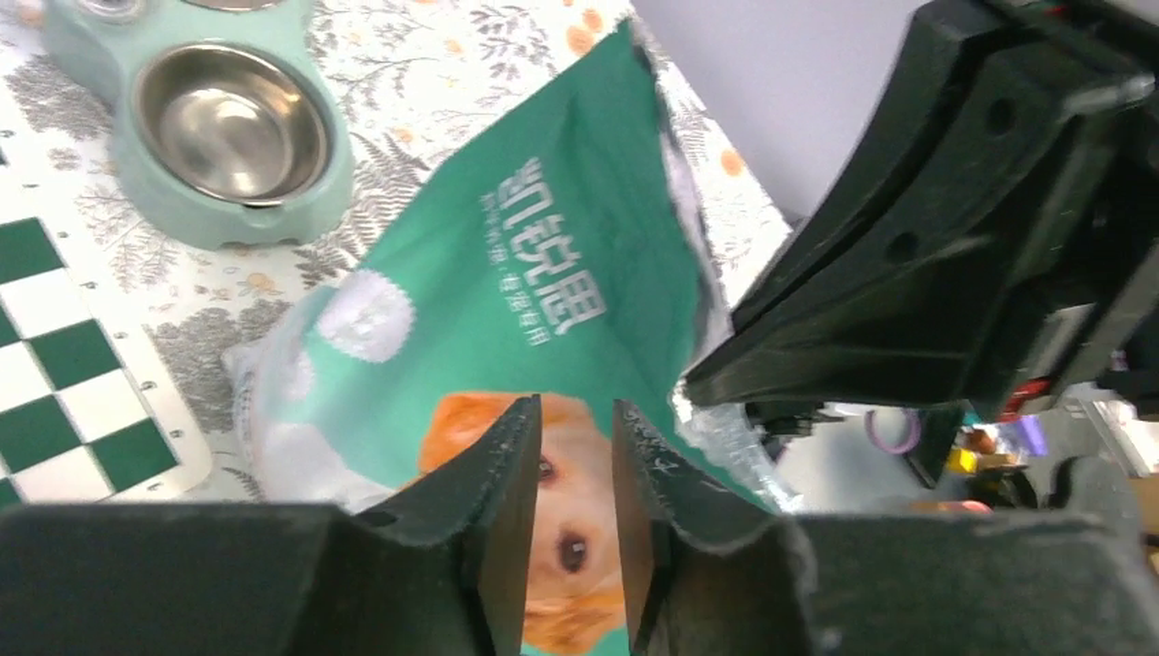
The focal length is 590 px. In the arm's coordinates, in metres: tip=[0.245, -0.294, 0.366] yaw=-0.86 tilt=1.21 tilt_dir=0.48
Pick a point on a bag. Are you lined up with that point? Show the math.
Bag: at (533, 286)
Where the gripper would land if lowered vertically: (338, 468)
Error right in the picture ≈ 0.006 m
Error up in the picture ≈ 0.046 m
Picture right, in the arm's axes = (cos(yaw), sin(yaw)) = (cos(-0.86), sin(-0.86)) = (0.652, -0.758)
Picture up, in the arm's axes = (-sin(yaw), cos(yaw)) = (0.758, 0.652)
Move = error right × picture right + error up × picture up = 0.006 × (0.652, -0.758) + 0.046 × (0.758, 0.652) = (0.039, 0.025) m
New position = tip + move = (0.245, -0.294) + (0.039, 0.025) = (0.284, -0.269) m
Distance to move = √(0.039² + 0.025²) = 0.046 m
Lined up (within 0.02 m)? 0.046 ≥ 0.02, so no
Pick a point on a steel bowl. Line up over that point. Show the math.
Steel bowl: at (231, 126)
Where the gripper would land if lowered vertically: (338, 468)
Error right in the picture ≈ -0.106 m
Error up in the picture ≈ 0.242 m
Picture right, in the arm's axes = (cos(yaw), sin(yaw)) = (cos(-0.86), sin(-0.86)) = (0.652, -0.758)
Picture up, in the arm's axes = (-sin(yaw), cos(yaw)) = (0.758, 0.652)
Move = error right × picture right + error up × picture up = -0.106 × (0.652, -0.758) + 0.242 × (0.758, 0.652) = (0.114, 0.238) m
New position = tip + move = (0.245, -0.294) + (0.114, 0.238) = (0.359, -0.056) m
Distance to move = √(0.114² + 0.238²) = 0.264 m
Lined up to begin with (within 0.02 m)? 0.264 ≥ 0.02, so no
